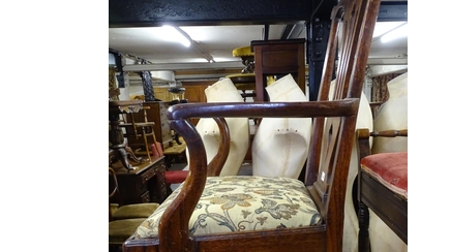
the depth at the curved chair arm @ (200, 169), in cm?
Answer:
Around 84.5 cm
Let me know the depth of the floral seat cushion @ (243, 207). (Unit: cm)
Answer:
Around 93.1 cm
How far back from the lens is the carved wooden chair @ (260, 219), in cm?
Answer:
Around 92.0 cm
